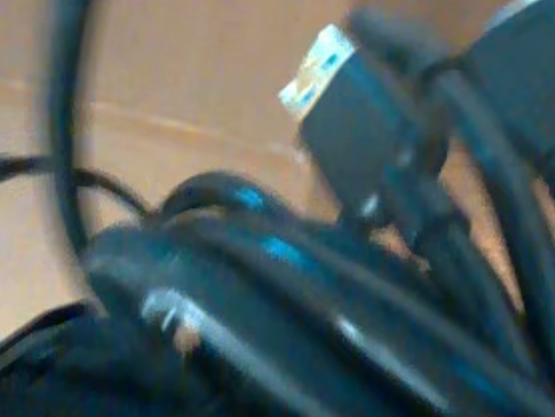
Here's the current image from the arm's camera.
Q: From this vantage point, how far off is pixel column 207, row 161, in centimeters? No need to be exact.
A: around 83 cm
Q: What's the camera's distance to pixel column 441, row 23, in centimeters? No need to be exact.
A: around 57 cm
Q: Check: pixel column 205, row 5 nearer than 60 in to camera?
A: yes
